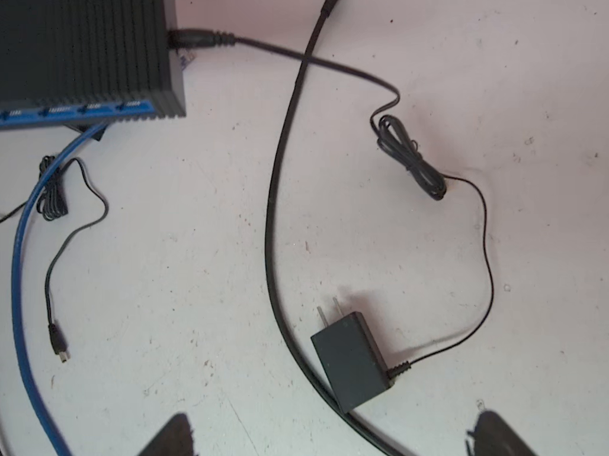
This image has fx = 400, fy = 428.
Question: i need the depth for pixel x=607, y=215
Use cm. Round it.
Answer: about 24 centimetres

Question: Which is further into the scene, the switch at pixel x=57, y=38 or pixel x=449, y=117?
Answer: pixel x=449, y=117

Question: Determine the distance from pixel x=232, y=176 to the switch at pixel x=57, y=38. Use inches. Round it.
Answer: about 7 inches

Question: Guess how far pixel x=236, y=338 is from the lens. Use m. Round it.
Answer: about 0.31 metres

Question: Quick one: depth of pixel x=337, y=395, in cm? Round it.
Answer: about 25 centimetres

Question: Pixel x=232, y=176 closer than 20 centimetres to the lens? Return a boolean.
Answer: false

